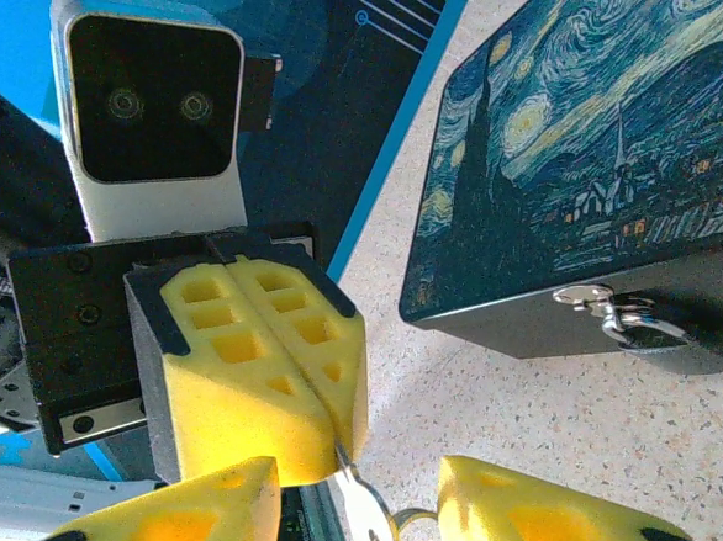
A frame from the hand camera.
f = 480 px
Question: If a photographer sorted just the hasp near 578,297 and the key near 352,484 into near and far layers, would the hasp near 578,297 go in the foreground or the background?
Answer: the background

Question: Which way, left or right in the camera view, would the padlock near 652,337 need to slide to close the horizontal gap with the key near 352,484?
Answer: left

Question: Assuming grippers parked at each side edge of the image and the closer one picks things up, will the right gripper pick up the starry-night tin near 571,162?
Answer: yes

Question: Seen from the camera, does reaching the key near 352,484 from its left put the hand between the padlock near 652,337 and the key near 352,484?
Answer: no

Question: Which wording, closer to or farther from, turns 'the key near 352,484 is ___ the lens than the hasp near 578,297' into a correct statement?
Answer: closer to

